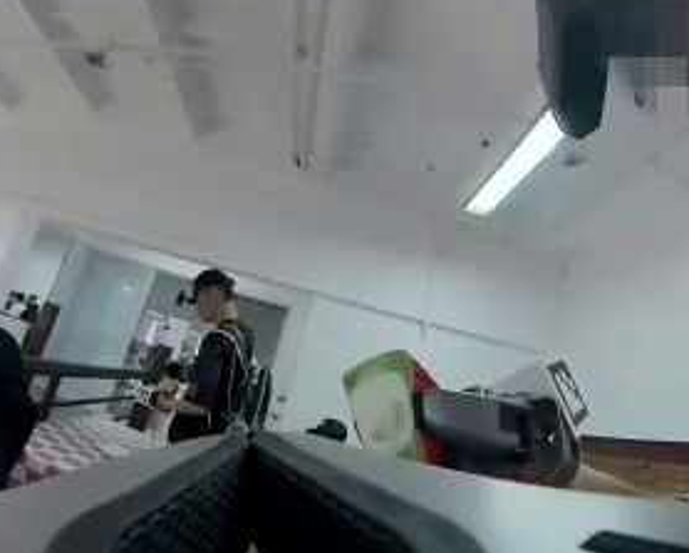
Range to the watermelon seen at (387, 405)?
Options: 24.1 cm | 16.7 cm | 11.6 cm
24.1 cm
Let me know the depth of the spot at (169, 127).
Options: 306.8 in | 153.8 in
153.8 in
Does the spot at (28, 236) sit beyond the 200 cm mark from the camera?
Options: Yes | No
Yes
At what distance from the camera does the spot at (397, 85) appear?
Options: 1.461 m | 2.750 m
2.750 m
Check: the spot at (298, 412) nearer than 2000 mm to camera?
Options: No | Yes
No
